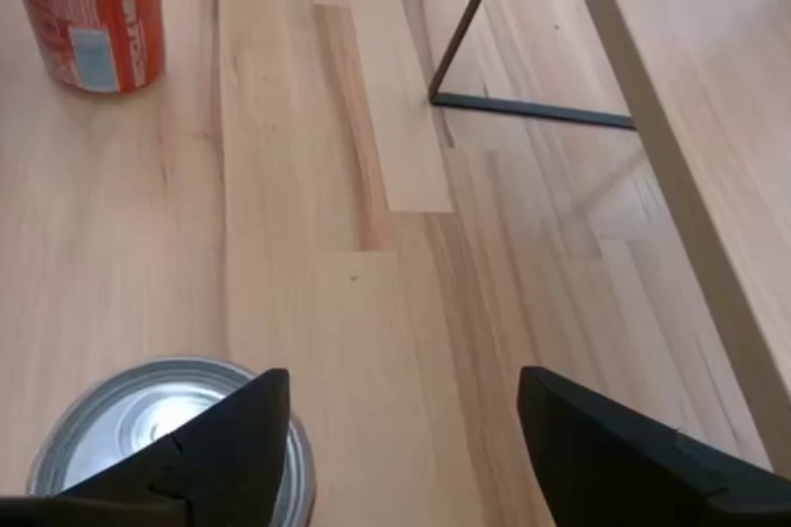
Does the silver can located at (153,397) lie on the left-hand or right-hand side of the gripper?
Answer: I'd say left.
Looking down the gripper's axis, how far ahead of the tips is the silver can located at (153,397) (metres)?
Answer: Still 0.006m.
